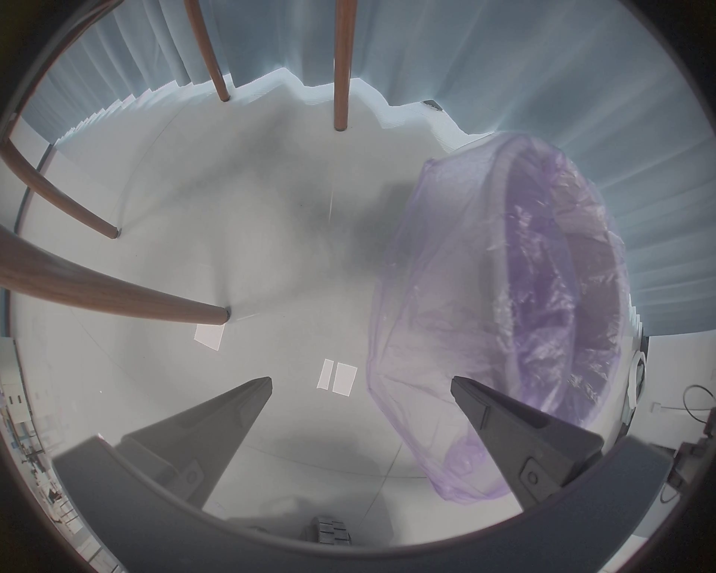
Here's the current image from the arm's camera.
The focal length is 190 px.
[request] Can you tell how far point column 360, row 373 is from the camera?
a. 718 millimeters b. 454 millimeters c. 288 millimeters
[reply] c
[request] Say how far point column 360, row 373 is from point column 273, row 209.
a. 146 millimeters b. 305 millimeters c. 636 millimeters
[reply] b
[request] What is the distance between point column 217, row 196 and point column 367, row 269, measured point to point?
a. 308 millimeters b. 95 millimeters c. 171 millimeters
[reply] a
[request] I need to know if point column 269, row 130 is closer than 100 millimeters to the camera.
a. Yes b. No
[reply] b
